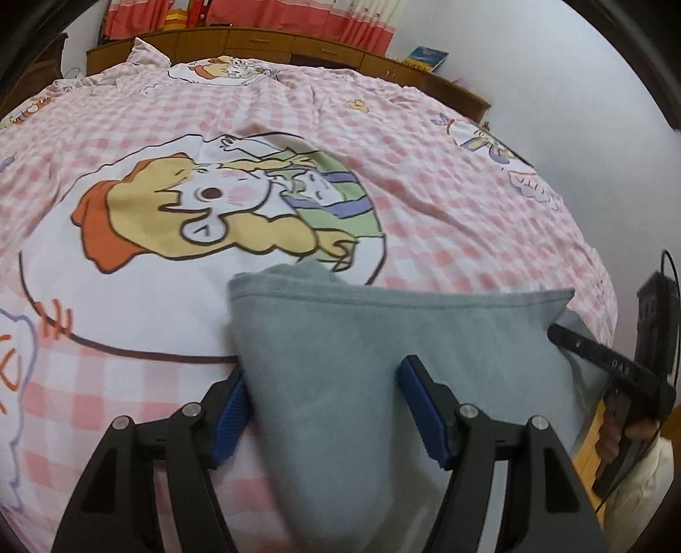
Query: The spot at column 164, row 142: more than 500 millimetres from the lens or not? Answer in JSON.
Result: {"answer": false}
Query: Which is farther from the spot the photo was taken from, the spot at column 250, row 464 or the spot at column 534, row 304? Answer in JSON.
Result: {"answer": "spot at column 534, row 304"}
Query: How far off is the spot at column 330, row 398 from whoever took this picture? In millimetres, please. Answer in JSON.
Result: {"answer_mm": 94}
